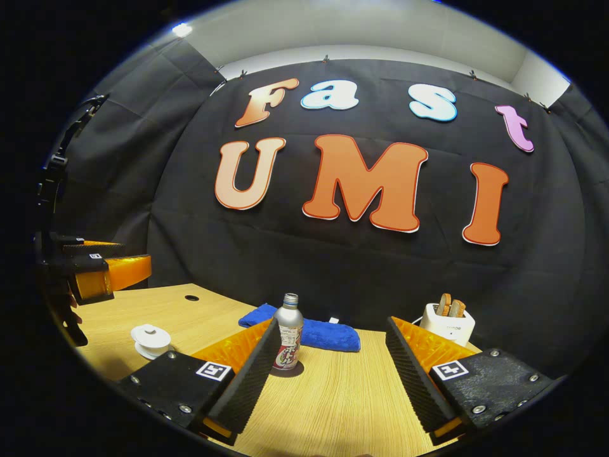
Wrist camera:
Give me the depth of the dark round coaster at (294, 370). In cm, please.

30.8 cm

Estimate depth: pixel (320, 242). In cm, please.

58.6 cm

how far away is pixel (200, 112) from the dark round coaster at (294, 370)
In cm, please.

128.8 cm

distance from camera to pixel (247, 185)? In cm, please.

67.7 cm

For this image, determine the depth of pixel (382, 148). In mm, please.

555 mm

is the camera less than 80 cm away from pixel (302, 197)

yes

